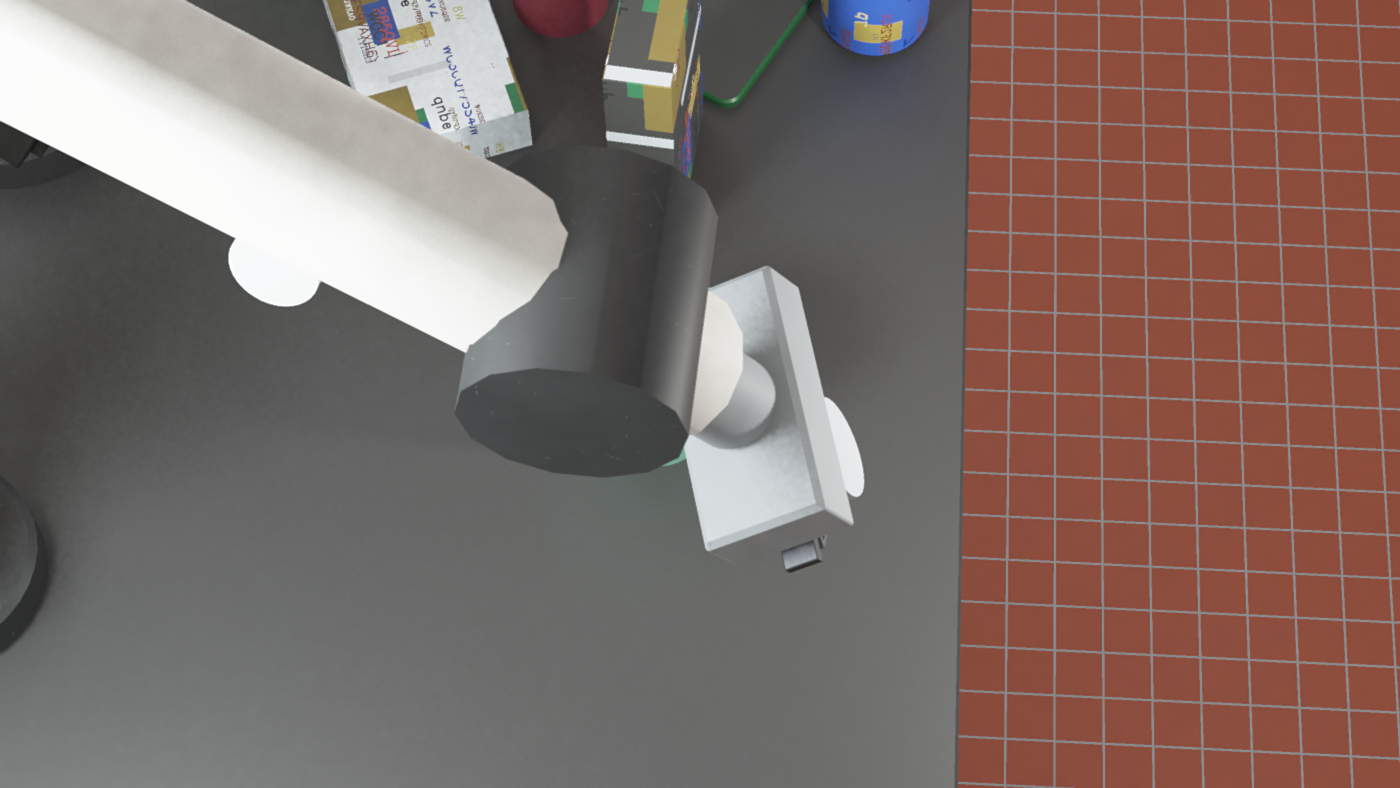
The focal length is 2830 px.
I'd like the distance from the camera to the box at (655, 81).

5.0 feet

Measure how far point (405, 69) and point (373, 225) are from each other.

2.1 feet

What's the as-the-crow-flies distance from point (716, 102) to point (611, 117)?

0.5 feet

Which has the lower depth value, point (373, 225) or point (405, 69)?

point (373, 225)

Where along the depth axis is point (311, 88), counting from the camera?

3.5 feet

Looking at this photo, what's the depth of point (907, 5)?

5.5 feet

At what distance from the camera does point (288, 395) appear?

5.3 feet

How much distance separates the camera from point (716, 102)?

5.6 feet

